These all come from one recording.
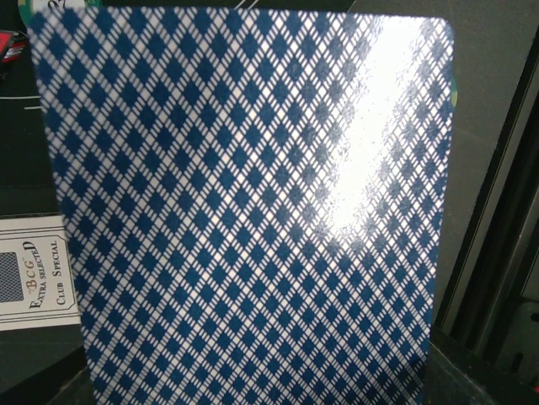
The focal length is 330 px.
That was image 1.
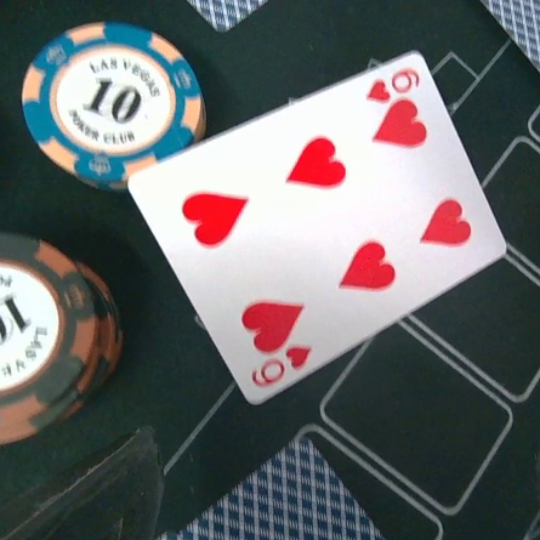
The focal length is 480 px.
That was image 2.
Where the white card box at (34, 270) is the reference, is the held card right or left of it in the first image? Right.
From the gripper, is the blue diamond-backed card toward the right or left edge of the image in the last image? Left.
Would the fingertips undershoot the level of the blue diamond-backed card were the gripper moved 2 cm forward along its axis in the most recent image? No.
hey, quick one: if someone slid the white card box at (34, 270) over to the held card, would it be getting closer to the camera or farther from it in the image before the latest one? Closer.
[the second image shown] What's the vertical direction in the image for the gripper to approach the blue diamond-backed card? Down.
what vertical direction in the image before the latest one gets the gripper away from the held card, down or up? Down.
